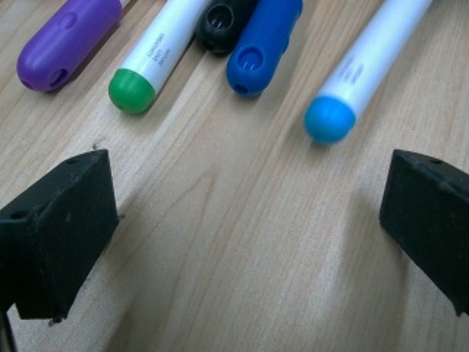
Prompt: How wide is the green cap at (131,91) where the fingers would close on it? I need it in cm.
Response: ~1.4 centimeters.

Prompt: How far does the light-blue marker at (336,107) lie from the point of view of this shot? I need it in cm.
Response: ~9.6 centimeters.

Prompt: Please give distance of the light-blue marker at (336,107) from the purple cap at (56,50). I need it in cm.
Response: ~9.5 centimeters.

